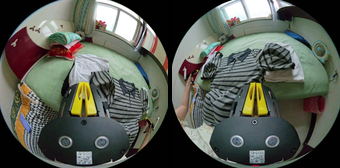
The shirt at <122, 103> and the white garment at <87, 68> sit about 36.7 cm from each other.
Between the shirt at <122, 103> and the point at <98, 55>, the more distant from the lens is the point at <98, 55>.
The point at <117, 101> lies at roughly 30.5 cm from the camera.
